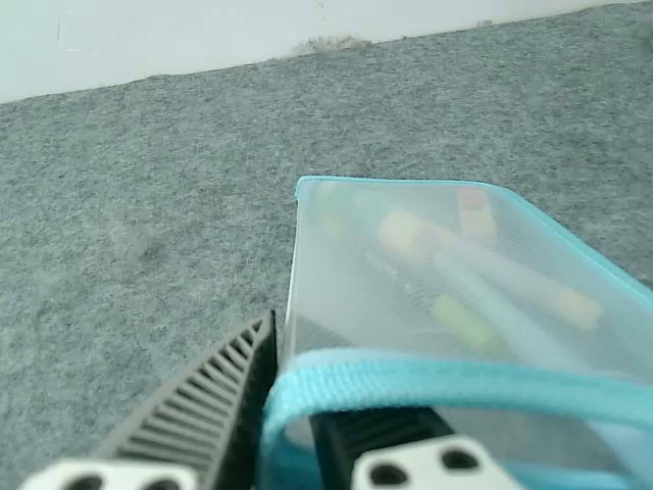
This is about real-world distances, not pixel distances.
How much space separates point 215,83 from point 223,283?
21.7 cm

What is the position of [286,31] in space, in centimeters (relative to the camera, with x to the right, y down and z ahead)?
(-3.3, -18.5, 39.8)

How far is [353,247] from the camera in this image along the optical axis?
0.245 metres

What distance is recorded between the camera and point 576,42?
1.285ft

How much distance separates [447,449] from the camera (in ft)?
0.248

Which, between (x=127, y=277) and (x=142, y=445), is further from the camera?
(x=127, y=277)

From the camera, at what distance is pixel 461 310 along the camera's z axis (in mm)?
216

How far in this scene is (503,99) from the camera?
13.67 inches

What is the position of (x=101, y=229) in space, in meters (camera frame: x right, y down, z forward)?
(-0.139, -0.010, 0.287)

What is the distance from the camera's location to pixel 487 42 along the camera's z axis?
404 mm

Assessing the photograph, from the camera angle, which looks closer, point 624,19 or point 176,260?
point 176,260

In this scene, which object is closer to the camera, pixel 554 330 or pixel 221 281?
pixel 554 330

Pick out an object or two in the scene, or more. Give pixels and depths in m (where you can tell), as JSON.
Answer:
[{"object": "pouch wall", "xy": [347, 277]}, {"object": "stationery", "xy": [461, 279], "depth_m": 0.230}]

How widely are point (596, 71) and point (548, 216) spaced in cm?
17.9

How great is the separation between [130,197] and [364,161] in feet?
0.518

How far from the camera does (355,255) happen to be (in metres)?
0.241

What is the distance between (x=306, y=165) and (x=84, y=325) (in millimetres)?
165

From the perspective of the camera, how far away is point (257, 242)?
26.9 centimetres
